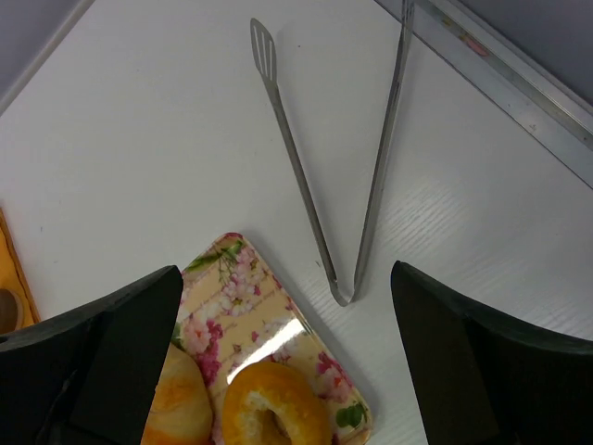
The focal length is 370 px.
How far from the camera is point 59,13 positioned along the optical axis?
0.491 meters

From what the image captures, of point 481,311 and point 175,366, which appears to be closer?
point 481,311

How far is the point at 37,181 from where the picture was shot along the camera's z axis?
1.527 feet

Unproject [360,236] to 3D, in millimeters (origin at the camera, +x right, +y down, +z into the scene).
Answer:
(54, 10, 314)

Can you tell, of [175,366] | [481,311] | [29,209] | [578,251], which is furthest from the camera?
[29,209]

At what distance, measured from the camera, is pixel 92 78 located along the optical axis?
1.498 feet

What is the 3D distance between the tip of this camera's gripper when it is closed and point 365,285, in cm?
17.2

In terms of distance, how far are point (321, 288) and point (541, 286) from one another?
16.7 cm

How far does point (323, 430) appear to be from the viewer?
0.274 metres

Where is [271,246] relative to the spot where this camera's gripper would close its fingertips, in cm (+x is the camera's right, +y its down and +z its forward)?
(-2.0, 0.0, 19.2)

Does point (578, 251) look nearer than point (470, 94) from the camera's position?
Yes

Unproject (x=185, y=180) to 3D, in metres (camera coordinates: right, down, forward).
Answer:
(-0.118, -0.047, 0.385)

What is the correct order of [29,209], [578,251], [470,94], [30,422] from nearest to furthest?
[30,422]
[578,251]
[470,94]
[29,209]

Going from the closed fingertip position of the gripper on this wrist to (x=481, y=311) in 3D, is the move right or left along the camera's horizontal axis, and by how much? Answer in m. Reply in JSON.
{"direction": "right", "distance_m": 0.052}

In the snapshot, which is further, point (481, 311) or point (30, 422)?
point (481, 311)

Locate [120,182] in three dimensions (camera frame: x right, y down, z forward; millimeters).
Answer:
(-203, -49, 416)

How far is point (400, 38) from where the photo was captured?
0.327m

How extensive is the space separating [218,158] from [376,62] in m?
0.178

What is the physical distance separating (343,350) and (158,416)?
162 mm

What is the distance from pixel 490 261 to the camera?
0.912 feet

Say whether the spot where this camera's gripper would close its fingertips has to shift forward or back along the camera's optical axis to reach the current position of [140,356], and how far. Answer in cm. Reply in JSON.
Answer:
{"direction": "back", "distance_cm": 3.9}

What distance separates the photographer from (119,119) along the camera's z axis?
430 mm

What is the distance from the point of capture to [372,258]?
308 millimetres

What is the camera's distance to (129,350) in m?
0.103

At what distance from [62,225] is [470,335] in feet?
1.586

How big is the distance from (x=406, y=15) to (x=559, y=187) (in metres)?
0.199

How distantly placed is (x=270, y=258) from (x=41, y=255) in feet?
1.012
